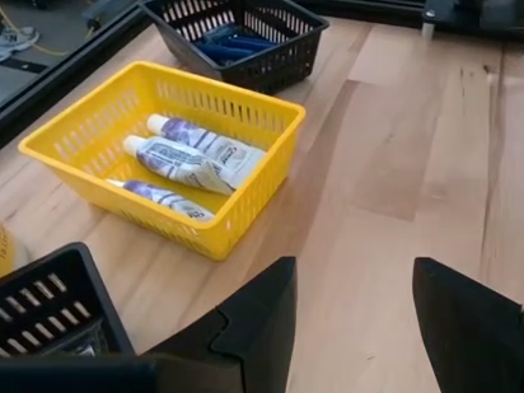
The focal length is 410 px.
Q1. From the hand camera, give the black bin located at (x=228, y=0)'s vertical offset from the gripper centerline. In cm, please.
A1. up: 11.3

Q2. How far is the black bin located at (x=228, y=0) displaced sideways from the gripper fingers? In cm, please.
A2. left: 10.9

Q3. what's the side-to-side gap from the fingers to the yellow bin located at (x=75, y=144)
In cm, please.
A3. left: 18.0

Q4. I need the approach-axis distance from the fingertips to the black bin located at (x=228, y=0). In cm, please. Leave out the unit.
A4. 38.8

Q5. Robot self-check: advance 30 centimetres in gripper direction; still short of the yellow bin located at (x=75, y=144)? Answer yes or no.
A5. no

